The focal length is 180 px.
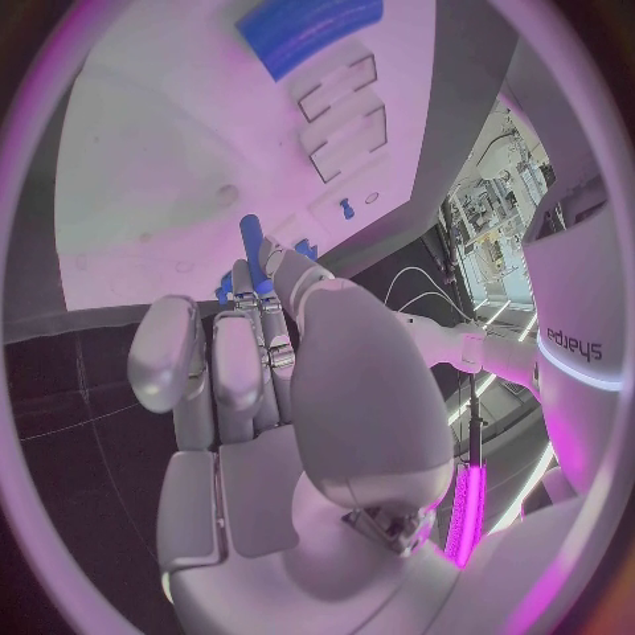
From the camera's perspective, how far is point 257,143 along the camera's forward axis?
10.6 centimetres

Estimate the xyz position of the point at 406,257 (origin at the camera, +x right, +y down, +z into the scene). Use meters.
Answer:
(0.420, -0.207, 0.709)

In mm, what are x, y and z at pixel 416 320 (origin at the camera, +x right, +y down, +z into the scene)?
(243, 9, 376)

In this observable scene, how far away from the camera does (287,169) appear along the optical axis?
0.14 metres

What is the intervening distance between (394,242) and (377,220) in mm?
273

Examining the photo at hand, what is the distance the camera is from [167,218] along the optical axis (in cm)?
11.7

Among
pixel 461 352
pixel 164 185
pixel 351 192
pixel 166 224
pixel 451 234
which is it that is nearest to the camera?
pixel 164 185

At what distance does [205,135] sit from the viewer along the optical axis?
0.08 metres

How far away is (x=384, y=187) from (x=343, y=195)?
7.4 centimetres

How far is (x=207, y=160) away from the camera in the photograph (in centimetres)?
9.7

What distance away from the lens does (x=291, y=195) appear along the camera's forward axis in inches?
6.82

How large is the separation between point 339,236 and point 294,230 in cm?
11.5

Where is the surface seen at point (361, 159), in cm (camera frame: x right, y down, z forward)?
(5.3, -13.2, 15.7)

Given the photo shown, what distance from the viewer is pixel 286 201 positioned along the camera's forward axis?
180mm

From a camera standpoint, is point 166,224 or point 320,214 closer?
point 166,224

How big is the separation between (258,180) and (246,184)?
1.1cm

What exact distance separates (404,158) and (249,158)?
18.9cm

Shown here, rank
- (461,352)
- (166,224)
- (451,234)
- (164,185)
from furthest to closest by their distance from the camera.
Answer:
(451,234) > (461,352) > (166,224) > (164,185)

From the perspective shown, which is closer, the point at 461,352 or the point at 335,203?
the point at 335,203

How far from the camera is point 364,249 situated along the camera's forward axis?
47.3cm

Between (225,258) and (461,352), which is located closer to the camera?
(225,258)

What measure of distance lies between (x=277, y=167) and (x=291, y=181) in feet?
0.08

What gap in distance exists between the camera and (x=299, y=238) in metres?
0.26
